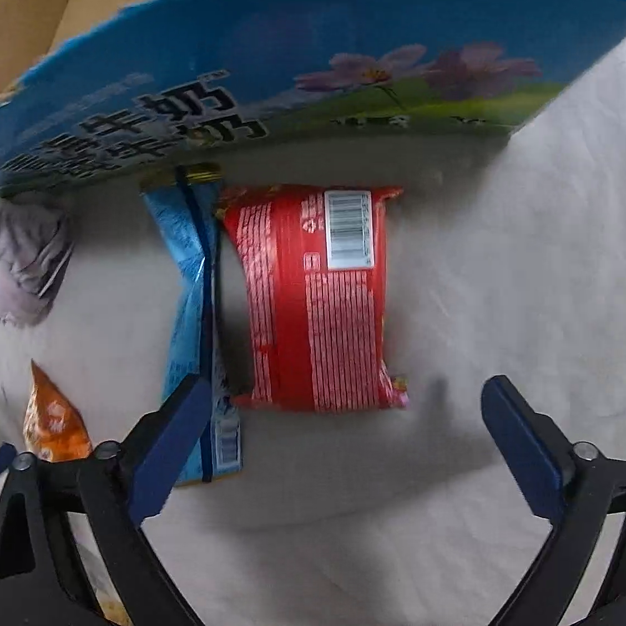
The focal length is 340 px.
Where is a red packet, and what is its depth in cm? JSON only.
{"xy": [309, 246], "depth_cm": 12.1}
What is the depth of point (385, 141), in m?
0.139
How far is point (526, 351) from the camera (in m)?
0.139
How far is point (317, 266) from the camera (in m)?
0.122
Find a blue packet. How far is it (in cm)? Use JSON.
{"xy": [180, 198], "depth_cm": 13.5}
